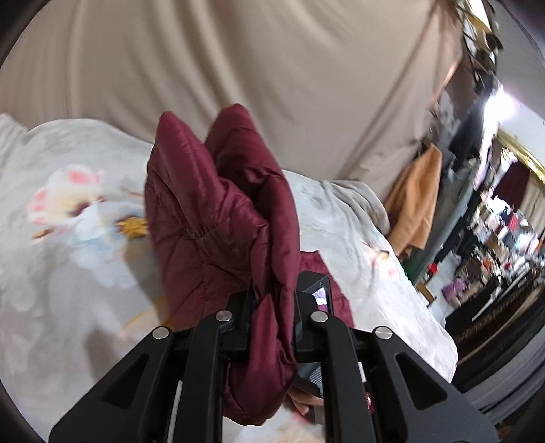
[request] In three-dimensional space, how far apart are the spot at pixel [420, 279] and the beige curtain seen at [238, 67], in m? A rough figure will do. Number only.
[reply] 1.24
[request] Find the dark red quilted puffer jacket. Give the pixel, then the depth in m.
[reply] [218, 218], 0.11 m
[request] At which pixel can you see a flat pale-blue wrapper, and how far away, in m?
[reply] Not in view
